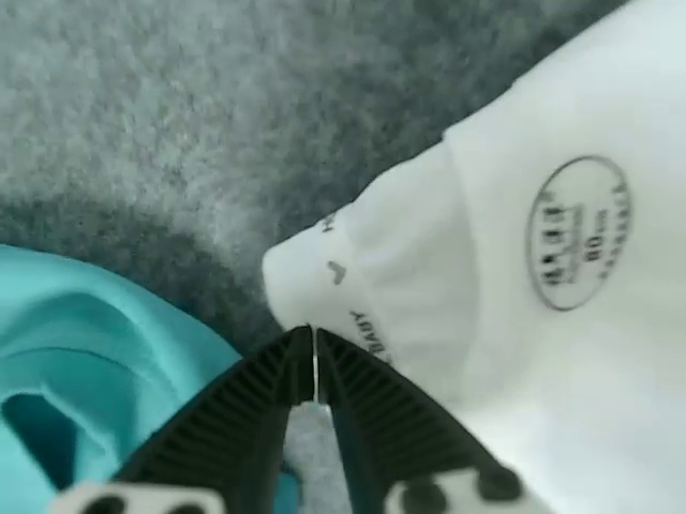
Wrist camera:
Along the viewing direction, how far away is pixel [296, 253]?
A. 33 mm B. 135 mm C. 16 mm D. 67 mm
B
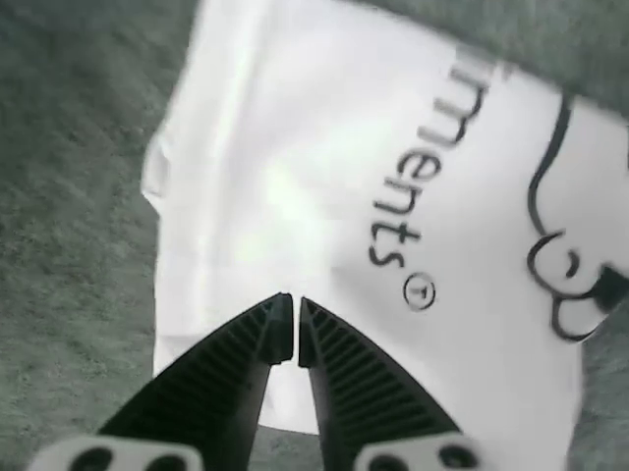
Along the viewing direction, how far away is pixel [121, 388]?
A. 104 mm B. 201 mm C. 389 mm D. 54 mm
B
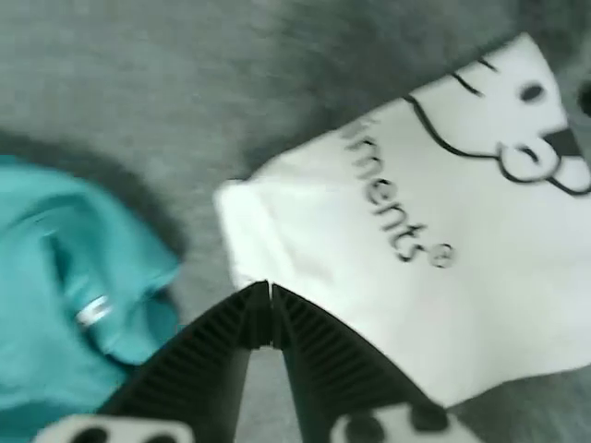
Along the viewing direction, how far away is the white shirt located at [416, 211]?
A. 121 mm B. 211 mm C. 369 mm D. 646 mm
B
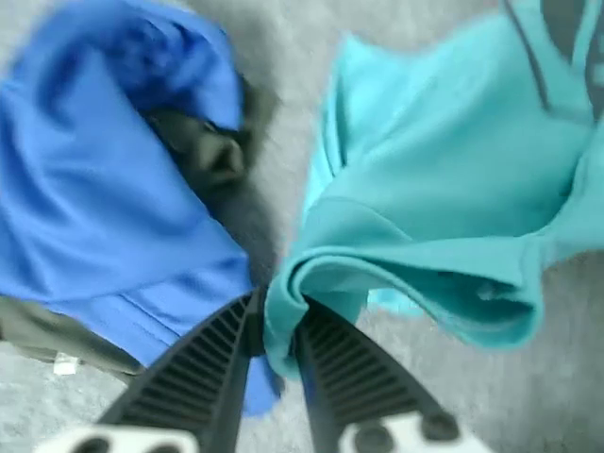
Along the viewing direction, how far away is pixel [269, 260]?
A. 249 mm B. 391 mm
A
